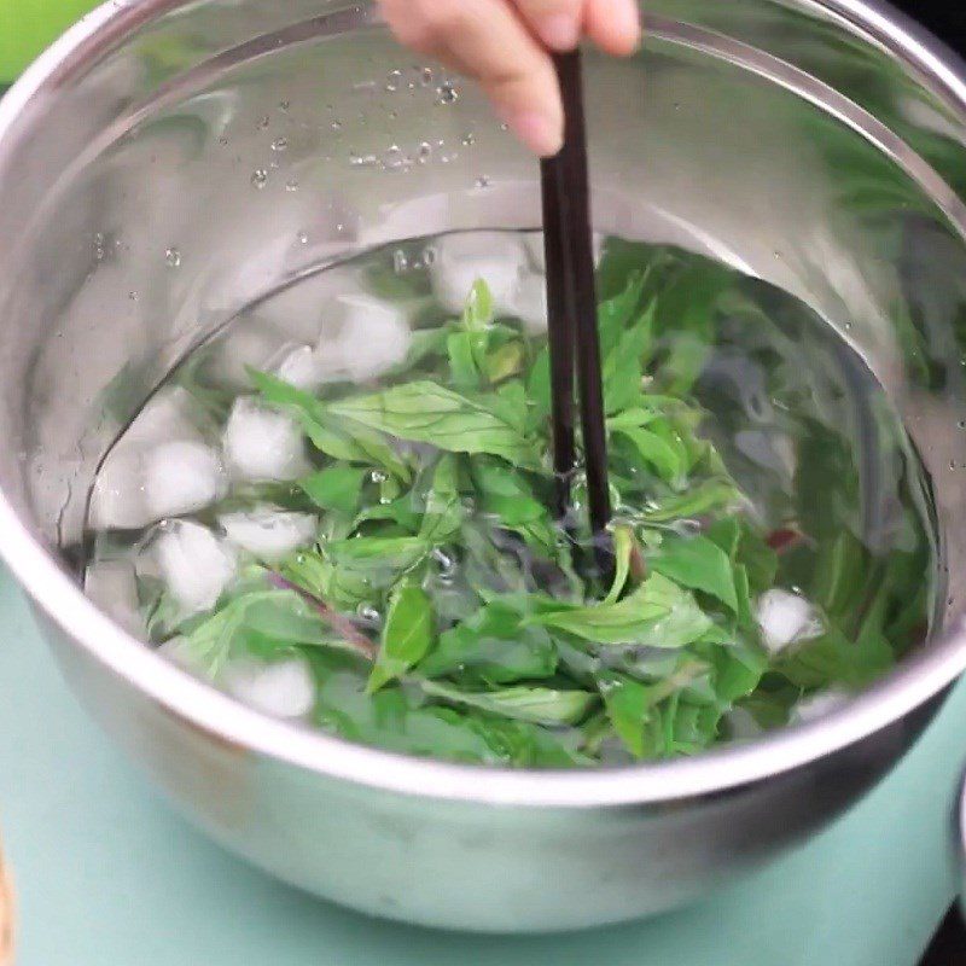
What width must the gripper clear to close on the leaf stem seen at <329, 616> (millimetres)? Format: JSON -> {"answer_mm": 4}
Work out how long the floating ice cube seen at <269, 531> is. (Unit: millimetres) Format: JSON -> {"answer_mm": 27}
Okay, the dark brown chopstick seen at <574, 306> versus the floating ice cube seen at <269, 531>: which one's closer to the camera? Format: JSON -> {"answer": "dark brown chopstick"}
